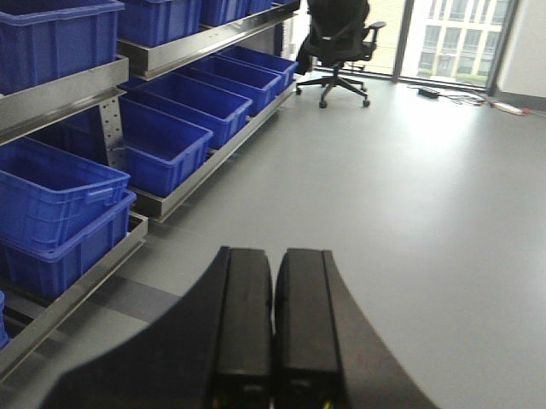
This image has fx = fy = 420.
| distance camera to the shelf at x=204, y=43 | 1.66 metres. |
| which farther the spot at pixel x=151, y=43 vs the spot at pixel x=172, y=229 | The spot at pixel x=172, y=229. |
| the spot at pixel x=151, y=43 distance from the shelf at x=204, y=43 | 0.34 metres. |
| the spot at pixel x=194, y=85 depth estimate | 2.21 metres. |
| the spot at pixel x=335, y=129 depth (from camera) | 2.78 metres. |
| measured depth of the spot at pixel x=522, y=171 | 2.31 metres. |
